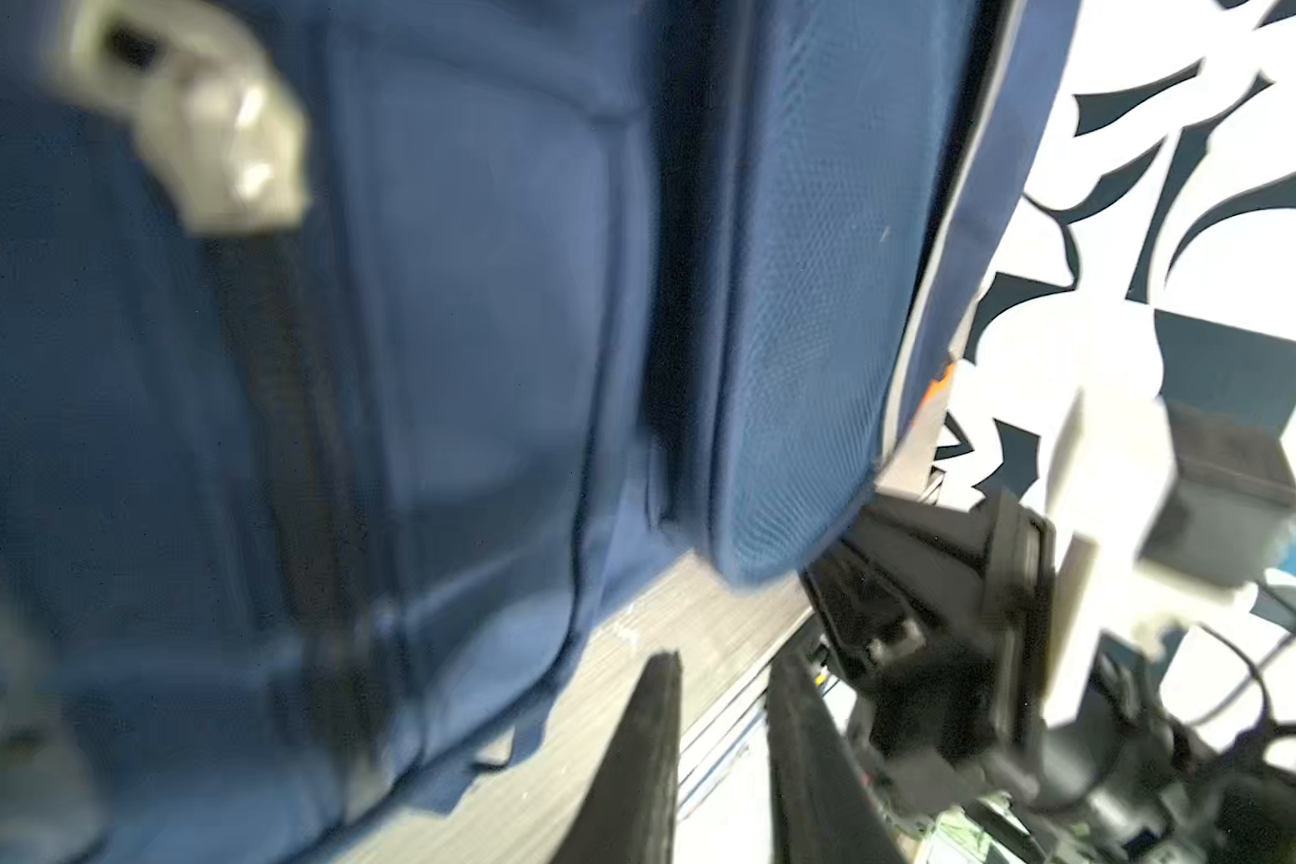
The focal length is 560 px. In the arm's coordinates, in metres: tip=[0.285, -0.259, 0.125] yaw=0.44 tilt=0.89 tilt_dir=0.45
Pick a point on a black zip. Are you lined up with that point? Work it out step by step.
Black zip: pixel (259, 272)
Going straight down, the gripper lands at: (565, 587)
Error right in the picture ≈ -0.036 m
Error up in the picture ≈ 0.073 m
Picture right, in the arm's axes = (cos(yaw), sin(yaw)) = (cos(0.44), sin(0.44)) = (0.905, 0.426)
Picture up, in the arm's axes = (-sin(yaw), cos(yaw)) = (-0.426, 0.905)
Move = error right × picture right + error up × picture up = -0.036 × (0.905, 0.426) + 0.073 × (-0.426, 0.905) = (-0.064, 0.051) m
Target = tip + move = (0.285, -0.259) + (-0.064, 0.051) = (0.221, -0.208) m
Distance to move = √((-0.064)² + 0.051²) = 0.082 m
Lined up (within 0.02 m)? 0.082 ≥ 0.02, so no
